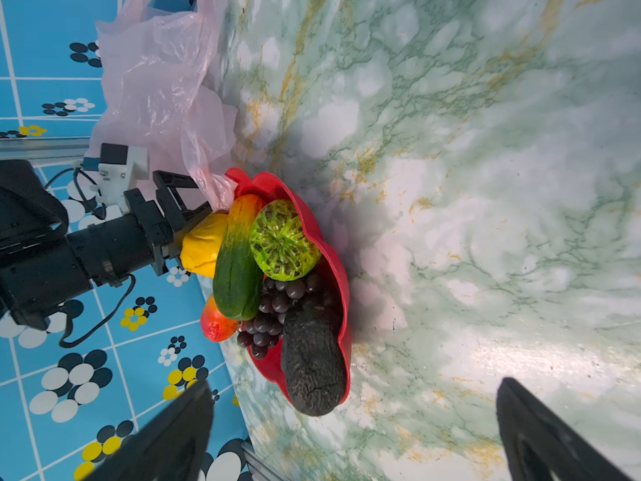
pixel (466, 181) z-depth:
17.7 centimeters
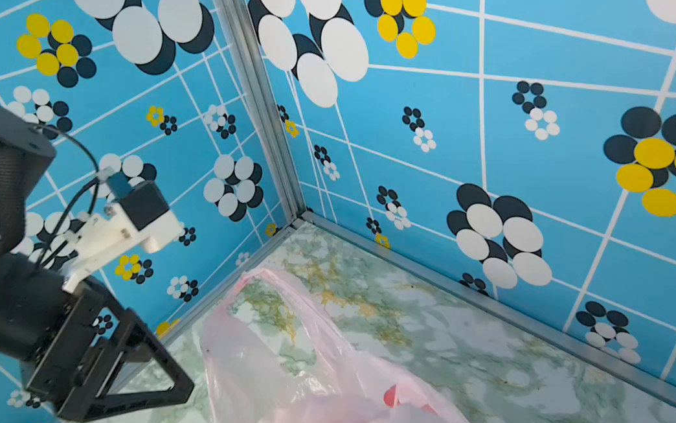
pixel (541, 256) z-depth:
61.7 centimeters
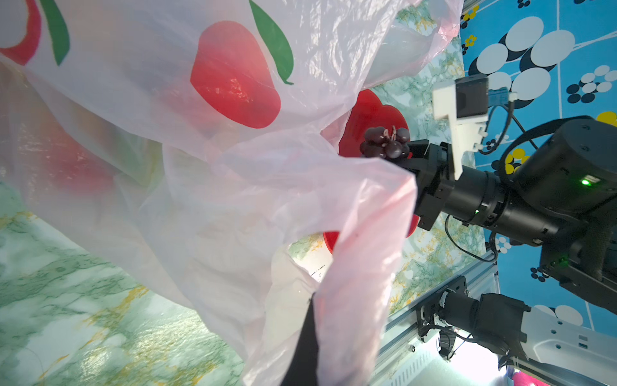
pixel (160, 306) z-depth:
22.2 centimeters
